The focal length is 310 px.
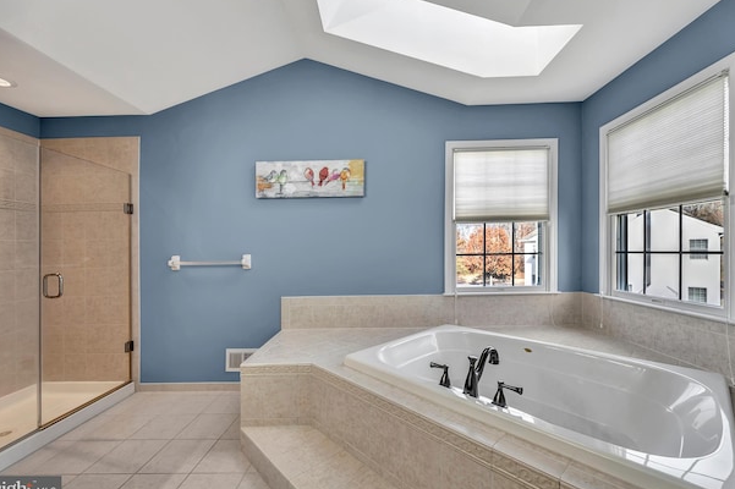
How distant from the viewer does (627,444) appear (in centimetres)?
138

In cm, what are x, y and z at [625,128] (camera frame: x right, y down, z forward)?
(166, -74, 198)

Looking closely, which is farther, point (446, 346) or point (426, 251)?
point (426, 251)

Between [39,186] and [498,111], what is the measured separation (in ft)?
11.1

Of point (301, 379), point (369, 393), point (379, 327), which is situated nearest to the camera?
point (369, 393)

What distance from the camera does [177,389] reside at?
7.97 feet

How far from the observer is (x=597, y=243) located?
224 centimetres

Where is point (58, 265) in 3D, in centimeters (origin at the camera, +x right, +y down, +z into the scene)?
(-219, 15, 220)

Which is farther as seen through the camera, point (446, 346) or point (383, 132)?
point (383, 132)

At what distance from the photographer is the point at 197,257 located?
244 centimetres

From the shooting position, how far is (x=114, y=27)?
163cm

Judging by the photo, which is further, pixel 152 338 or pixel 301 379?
pixel 152 338

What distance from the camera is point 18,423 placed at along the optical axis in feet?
6.08

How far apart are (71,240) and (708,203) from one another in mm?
4000

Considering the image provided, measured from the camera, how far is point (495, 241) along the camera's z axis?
247cm

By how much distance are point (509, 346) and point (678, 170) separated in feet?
4.26

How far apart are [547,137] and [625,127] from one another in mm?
495

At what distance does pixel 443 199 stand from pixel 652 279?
139cm

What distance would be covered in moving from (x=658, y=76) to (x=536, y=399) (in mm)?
1935

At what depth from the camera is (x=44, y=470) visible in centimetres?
160

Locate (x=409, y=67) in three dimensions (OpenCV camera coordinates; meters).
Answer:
(0.29, -1.21, 2.12)

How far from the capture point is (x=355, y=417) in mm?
1415

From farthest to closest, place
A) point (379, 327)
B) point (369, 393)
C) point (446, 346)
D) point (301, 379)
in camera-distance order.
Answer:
point (379, 327), point (446, 346), point (301, 379), point (369, 393)
